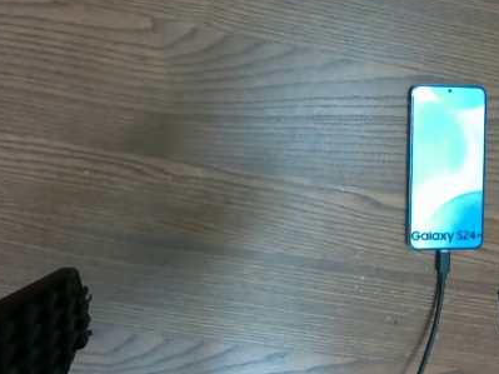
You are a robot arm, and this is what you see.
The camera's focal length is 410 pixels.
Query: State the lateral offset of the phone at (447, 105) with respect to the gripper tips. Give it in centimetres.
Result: right: 15.4
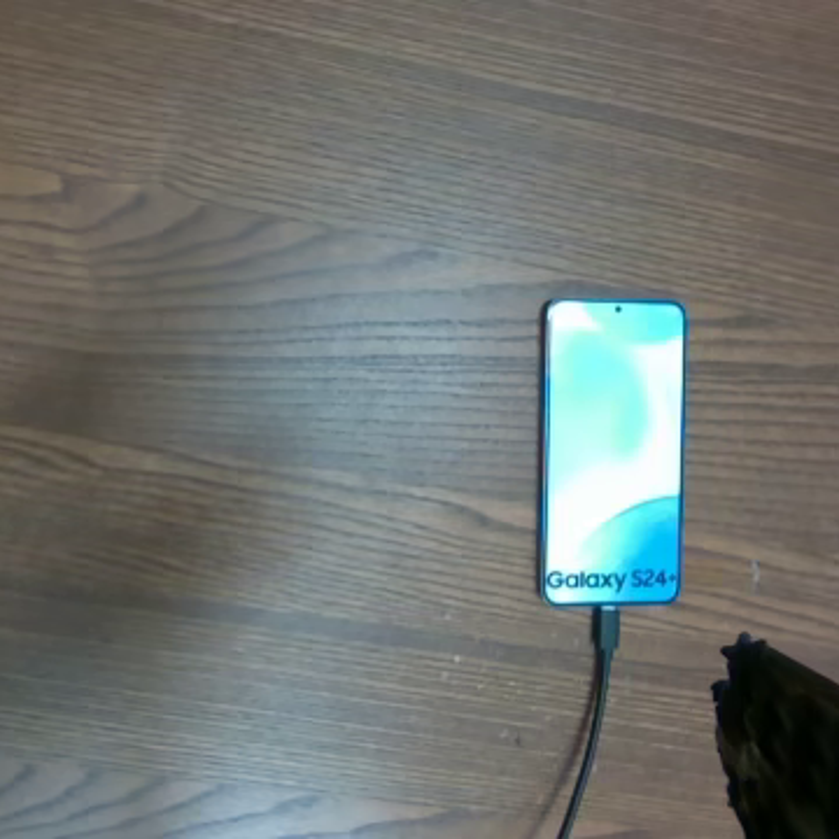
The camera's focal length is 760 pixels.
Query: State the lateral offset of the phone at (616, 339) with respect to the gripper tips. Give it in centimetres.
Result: right: 15.4
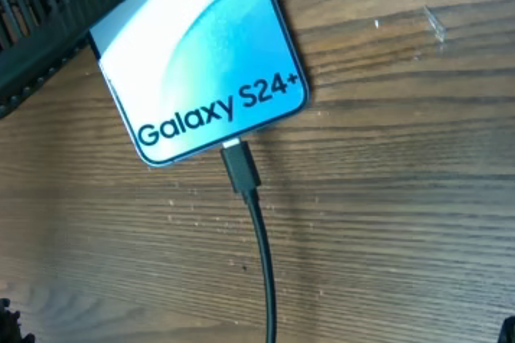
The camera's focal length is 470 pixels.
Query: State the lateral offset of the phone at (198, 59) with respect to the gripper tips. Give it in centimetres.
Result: left: 3.1
